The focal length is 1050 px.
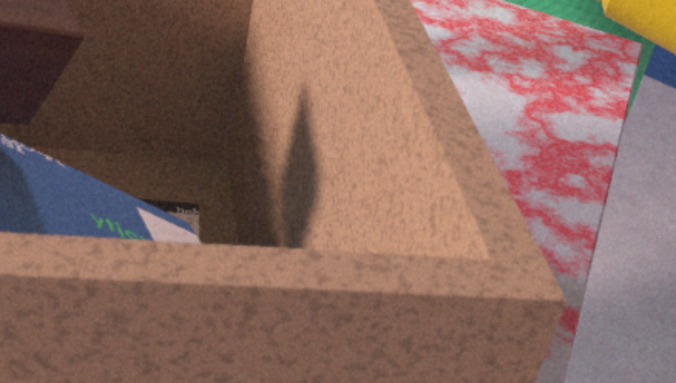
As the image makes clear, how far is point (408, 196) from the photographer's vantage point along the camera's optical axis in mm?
285

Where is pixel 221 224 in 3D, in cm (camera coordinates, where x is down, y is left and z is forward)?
(1.9, 6.5, 58.8)

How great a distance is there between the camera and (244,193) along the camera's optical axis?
1.862 feet

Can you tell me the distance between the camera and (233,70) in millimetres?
609

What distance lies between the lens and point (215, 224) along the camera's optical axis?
58.7cm

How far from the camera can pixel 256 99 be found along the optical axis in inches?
21.62

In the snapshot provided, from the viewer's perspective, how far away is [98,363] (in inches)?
8.12

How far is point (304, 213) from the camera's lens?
1.356ft

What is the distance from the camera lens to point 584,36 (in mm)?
938

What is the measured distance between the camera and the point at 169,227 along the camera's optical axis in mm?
421
